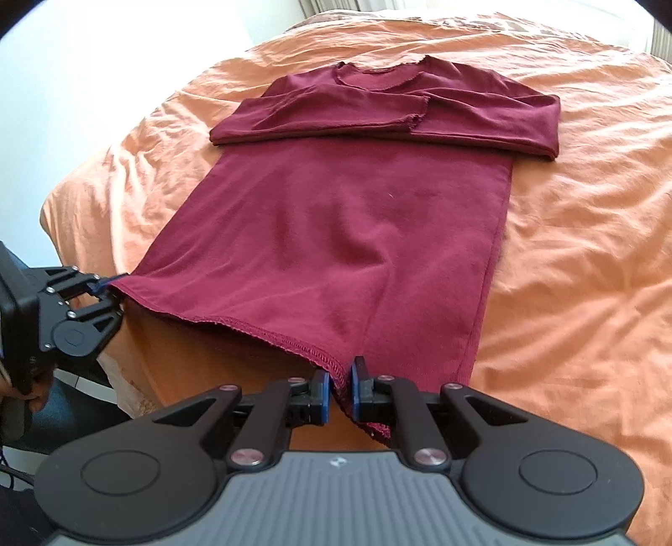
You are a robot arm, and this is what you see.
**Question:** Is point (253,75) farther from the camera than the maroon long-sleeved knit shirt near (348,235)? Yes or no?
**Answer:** Yes.

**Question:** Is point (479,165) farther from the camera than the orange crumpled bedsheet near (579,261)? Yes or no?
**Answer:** Yes.

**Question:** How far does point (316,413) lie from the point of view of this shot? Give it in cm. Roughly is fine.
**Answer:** Around 9 cm.

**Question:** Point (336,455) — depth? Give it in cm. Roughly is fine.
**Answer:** Around 6 cm.

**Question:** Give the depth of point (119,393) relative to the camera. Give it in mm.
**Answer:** Around 365 mm.

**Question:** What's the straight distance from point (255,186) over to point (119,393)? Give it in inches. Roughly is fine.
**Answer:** Around 14 in.

